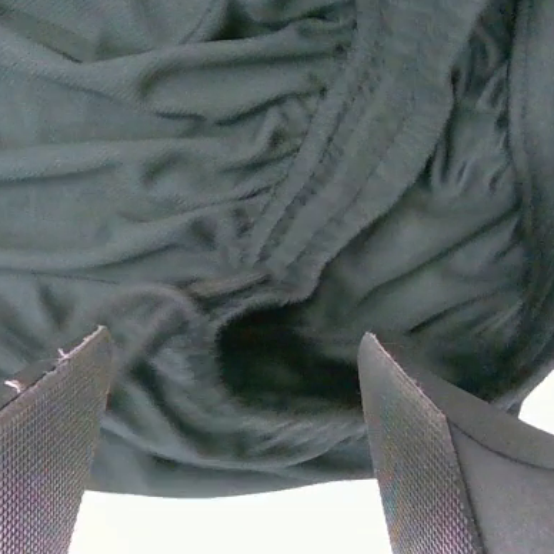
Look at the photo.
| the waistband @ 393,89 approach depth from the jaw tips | 7.8 cm |
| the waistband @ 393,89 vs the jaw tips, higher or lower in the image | higher |
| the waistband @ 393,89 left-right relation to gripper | right |
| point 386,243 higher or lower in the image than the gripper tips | higher |
